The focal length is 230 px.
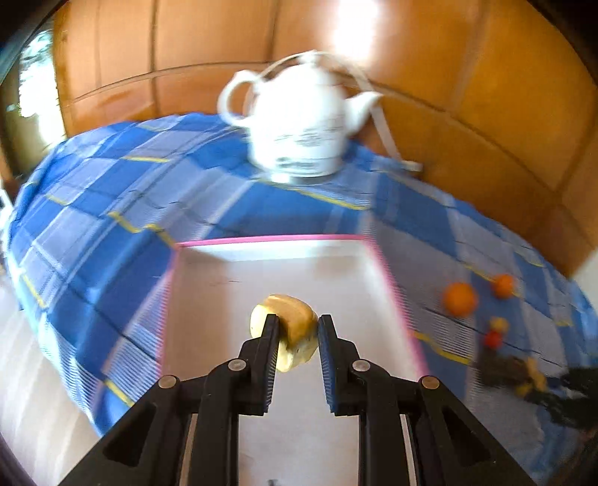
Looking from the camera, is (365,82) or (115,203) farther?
(365,82)

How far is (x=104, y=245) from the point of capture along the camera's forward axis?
0.20m

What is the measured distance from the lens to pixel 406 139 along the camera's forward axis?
38.9cm

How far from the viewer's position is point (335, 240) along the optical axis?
219 millimetres

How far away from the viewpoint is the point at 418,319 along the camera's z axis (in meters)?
0.20

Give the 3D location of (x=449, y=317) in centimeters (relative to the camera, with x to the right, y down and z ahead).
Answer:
(17.3, 6.4, 21.4)

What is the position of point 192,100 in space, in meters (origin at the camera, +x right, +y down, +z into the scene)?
(-0.281, -0.431, 0.459)

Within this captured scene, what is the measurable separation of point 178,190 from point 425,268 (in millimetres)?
335

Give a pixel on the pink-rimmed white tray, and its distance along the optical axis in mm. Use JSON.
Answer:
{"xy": [208, 298], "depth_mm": 190}

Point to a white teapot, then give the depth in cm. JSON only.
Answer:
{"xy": [302, 123], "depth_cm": 25.5}

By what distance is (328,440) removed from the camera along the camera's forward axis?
0.13 meters

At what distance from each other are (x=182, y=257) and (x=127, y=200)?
0.16 m

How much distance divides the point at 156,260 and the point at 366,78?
465 millimetres

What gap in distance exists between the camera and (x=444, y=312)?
0.22 metres

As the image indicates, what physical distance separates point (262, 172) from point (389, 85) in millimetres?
307

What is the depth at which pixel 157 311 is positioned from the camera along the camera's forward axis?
0.18m

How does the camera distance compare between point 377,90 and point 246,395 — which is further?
point 377,90

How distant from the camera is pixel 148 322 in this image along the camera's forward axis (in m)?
0.17

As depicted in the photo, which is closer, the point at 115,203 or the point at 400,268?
the point at 400,268
